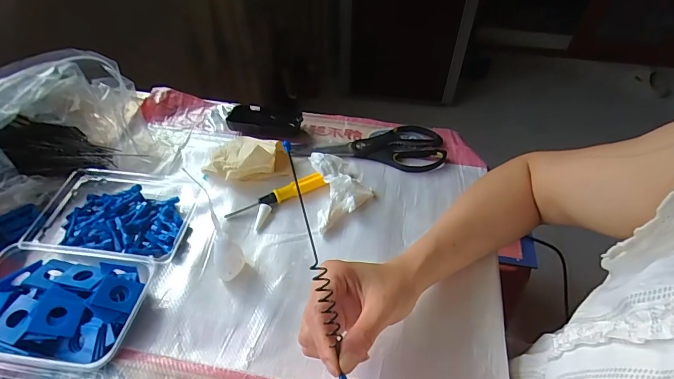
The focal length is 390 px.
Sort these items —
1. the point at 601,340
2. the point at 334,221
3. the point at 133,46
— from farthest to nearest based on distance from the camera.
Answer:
the point at 133,46 > the point at 334,221 > the point at 601,340

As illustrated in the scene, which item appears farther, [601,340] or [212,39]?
[212,39]

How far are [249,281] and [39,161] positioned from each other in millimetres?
325

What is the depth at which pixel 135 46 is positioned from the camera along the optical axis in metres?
1.520

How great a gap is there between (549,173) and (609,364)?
204 millimetres

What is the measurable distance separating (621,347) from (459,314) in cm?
15.1

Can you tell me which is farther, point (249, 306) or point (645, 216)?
point (249, 306)

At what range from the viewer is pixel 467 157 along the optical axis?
1.880 feet

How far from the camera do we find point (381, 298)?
305 millimetres

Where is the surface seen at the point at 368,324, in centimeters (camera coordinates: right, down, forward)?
(2.4, 10.0, 28.7)

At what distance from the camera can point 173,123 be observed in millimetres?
615

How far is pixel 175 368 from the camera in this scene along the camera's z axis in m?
0.360

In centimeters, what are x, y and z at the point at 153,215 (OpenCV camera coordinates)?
(-22.7, 3.2, 47.7)

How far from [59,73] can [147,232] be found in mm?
269

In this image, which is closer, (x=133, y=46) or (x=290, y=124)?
(x=290, y=124)

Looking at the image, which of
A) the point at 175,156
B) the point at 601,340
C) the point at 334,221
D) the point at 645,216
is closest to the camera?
the point at 601,340

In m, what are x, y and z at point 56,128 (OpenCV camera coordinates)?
(-0.399, -0.087, 0.549)

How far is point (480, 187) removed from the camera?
0.453 metres

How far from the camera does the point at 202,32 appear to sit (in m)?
1.490

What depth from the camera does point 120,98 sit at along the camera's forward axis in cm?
58.3

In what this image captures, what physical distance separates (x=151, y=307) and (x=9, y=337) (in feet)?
0.385

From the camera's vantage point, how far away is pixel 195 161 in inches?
21.75

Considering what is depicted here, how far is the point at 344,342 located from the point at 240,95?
174.8 centimetres
